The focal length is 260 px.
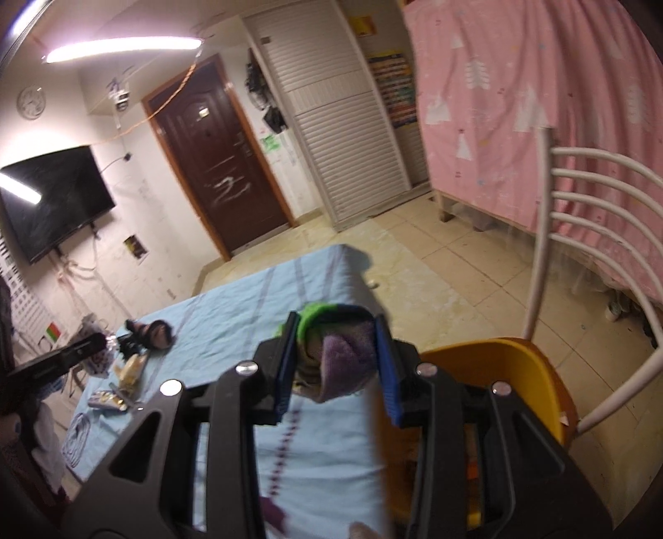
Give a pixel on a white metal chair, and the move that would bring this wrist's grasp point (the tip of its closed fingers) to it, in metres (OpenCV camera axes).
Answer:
[543,235], offset (0.349, -0.081, 0.196)

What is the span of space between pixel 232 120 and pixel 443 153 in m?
1.954

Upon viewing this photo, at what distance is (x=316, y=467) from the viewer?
0.130 meters

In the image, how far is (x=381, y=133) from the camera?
1.877 meters

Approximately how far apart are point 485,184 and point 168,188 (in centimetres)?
270.0

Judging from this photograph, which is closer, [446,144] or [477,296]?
[477,296]

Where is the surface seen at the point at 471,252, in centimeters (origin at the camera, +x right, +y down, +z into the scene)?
(79.2, -5.1, 134.2)

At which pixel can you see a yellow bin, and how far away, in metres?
(518, 373), 0.243 metres

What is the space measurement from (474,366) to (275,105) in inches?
79.12

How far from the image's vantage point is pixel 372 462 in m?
0.126

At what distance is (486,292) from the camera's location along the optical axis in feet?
3.553

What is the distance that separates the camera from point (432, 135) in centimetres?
133.7

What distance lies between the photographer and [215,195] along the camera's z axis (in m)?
2.358

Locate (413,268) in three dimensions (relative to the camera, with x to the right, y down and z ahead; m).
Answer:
(0.452, 0.041, 1.445)

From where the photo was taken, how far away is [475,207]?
4.134ft

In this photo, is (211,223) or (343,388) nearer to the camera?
(343,388)

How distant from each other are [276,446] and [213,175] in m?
2.629

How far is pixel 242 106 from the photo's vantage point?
200.2 centimetres

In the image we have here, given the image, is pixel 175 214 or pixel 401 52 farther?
pixel 175 214
